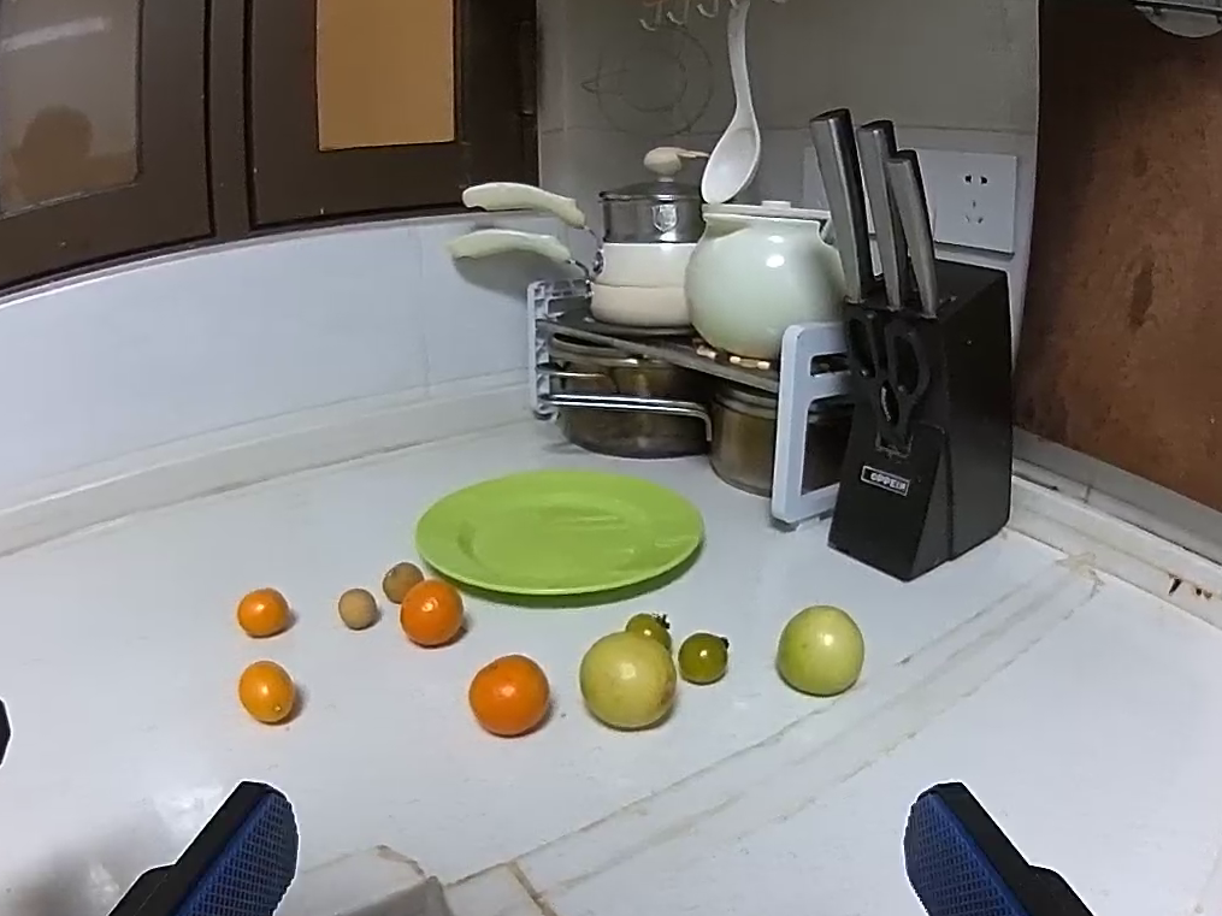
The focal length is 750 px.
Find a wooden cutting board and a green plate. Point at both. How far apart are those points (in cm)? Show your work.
Wooden cutting board: pixel (1182, 278), depth: about 39.3 cm
Green plate: pixel (533, 533), depth: about 59.0 cm
Gap in the image plane: about 51.6 cm
Depth gap = 59.0 - 39.3 = 19.7 cm
Distance = sqrt(gap in the image plane^2 + depth gap^2) = sqrt(51.6^2 + 19.7^2) = 55.2 cm
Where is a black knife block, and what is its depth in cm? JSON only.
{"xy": [915, 506], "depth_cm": 50.2}
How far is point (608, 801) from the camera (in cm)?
33.9
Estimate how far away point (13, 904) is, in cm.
24.5
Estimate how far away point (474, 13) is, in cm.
70.6
